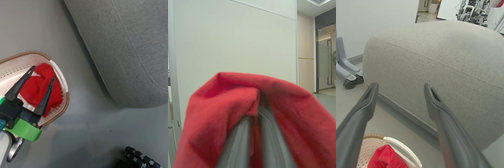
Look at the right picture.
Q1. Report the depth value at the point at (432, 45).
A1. The camera is 374 millimeters from the point at (432, 45).

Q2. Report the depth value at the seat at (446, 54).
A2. The camera is 351 millimeters from the seat at (446, 54).

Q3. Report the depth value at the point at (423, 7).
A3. The camera is 4261 millimeters from the point at (423, 7).

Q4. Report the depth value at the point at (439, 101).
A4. The camera is 88 millimeters from the point at (439, 101).

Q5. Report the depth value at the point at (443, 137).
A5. The camera is 73 millimeters from the point at (443, 137).

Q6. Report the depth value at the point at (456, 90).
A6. The camera is 320 millimeters from the point at (456, 90).

